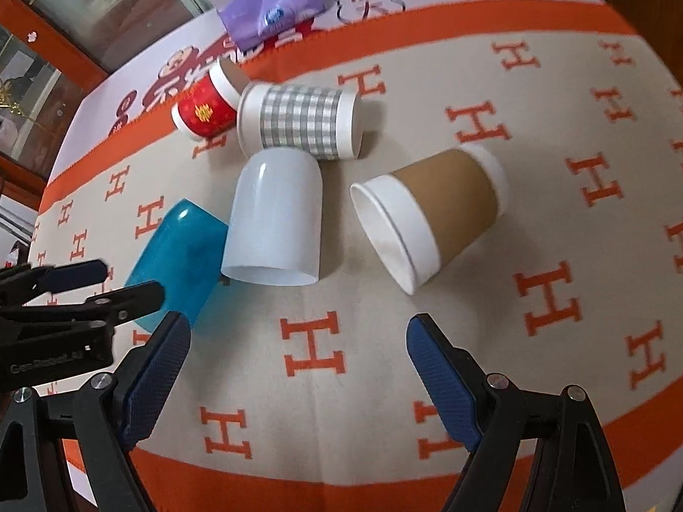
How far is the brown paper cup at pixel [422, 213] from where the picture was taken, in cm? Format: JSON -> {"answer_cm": 14.9}
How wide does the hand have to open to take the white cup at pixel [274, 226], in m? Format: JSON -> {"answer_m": 0.062}
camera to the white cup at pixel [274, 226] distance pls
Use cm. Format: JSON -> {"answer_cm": 19.5}
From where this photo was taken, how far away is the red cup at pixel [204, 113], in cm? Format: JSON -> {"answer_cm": 28.3}
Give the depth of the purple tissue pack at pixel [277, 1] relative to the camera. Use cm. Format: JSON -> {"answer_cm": 32.1}
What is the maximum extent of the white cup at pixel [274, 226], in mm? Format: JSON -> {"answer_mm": 103}
